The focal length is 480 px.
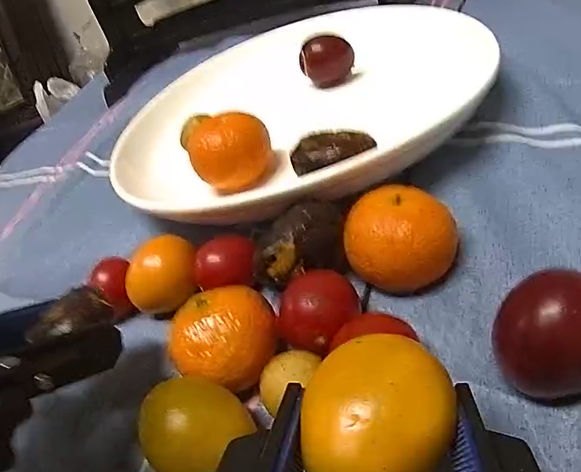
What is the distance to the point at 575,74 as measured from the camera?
0.260 metres

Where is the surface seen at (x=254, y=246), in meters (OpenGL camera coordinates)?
(-0.016, -0.004, -0.213)

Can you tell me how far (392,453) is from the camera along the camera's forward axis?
0.089 metres

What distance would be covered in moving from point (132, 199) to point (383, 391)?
7.48 inches

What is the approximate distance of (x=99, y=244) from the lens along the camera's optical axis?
30.0 cm

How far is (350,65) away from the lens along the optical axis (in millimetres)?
324

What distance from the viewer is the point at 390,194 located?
0.181m

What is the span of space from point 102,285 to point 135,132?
5.89 inches

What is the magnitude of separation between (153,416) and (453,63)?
26.9 centimetres

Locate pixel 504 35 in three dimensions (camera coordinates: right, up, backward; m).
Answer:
(0.163, 0.165, -0.334)

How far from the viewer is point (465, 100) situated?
0.681 ft

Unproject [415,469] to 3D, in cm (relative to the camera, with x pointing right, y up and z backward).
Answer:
(2.5, -4.9, -8.9)

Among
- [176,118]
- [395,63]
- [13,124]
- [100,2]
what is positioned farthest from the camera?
[13,124]

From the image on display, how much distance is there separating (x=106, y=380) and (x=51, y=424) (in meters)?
0.039

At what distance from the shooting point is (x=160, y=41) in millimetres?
554

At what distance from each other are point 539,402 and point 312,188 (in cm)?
12.2

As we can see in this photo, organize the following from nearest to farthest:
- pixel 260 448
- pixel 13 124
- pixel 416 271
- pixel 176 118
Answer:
1. pixel 260 448
2. pixel 416 271
3. pixel 176 118
4. pixel 13 124

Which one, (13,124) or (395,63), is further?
(13,124)

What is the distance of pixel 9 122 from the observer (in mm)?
1629

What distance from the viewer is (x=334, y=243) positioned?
18.6 centimetres

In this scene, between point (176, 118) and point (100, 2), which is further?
point (100, 2)

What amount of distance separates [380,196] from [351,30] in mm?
244

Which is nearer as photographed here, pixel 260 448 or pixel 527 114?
pixel 260 448
